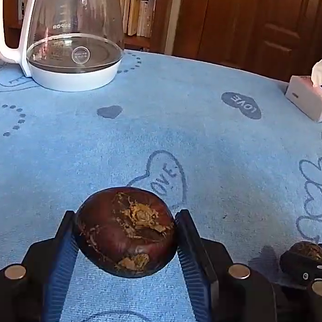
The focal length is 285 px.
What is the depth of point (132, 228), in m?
0.101
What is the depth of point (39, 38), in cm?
36.0
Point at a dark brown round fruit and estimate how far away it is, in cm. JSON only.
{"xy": [125, 231], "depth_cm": 9.9}
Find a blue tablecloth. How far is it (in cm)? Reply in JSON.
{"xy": [84, 155], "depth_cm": 28.4}
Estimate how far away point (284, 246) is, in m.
0.216
